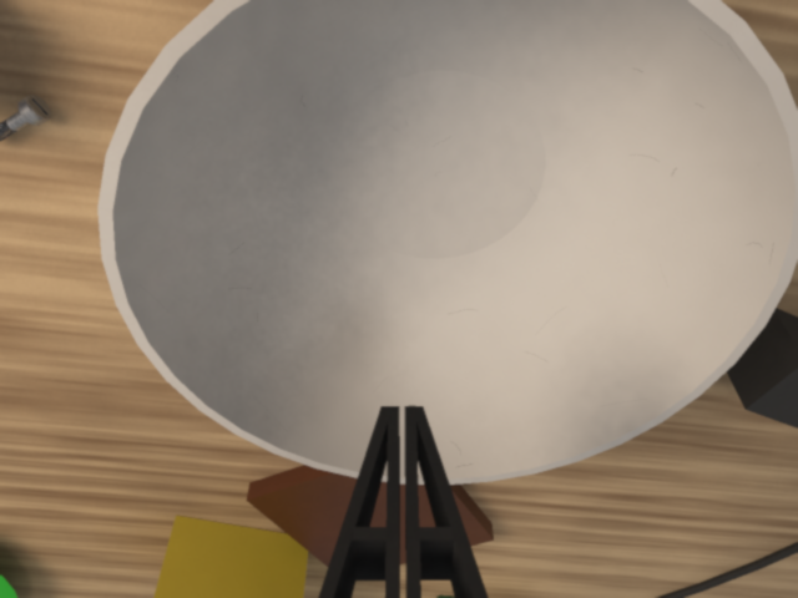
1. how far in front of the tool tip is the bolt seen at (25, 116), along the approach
~8.0 centimeters
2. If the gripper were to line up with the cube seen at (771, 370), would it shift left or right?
right
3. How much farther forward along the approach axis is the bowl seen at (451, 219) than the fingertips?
~8.3 centimeters
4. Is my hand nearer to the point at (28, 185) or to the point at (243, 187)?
the point at (243, 187)
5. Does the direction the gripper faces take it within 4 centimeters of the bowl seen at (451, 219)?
yes
